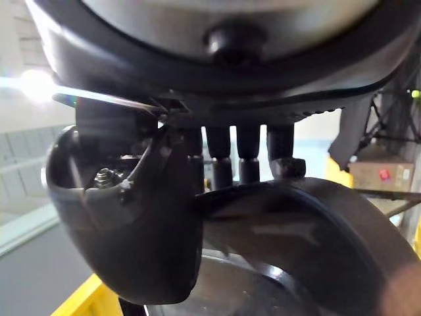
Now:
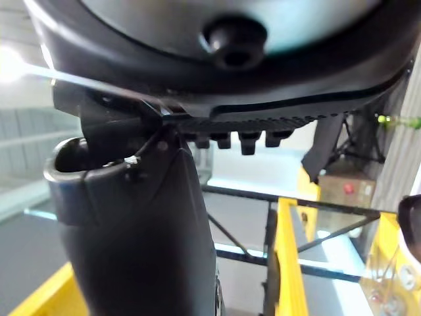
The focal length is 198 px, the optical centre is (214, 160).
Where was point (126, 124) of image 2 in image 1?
moved
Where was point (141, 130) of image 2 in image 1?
moved
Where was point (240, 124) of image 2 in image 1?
on the gripper
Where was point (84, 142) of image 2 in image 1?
on the gripper
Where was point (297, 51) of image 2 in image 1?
on the gripper
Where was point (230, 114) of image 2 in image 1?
on the gripper
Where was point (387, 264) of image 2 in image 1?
out of view
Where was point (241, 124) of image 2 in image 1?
on the gripper
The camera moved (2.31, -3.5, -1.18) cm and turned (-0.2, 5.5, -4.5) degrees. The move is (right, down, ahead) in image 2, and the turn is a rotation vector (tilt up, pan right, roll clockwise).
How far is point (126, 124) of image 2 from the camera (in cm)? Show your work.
Match in image 1: it moved, so can't triangulate
Depth by eye ≈ 6.6 cm
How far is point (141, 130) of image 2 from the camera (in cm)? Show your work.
Match in image 1: it moved, so can't triangulate
Depth by eye ≈ 6.6 cm
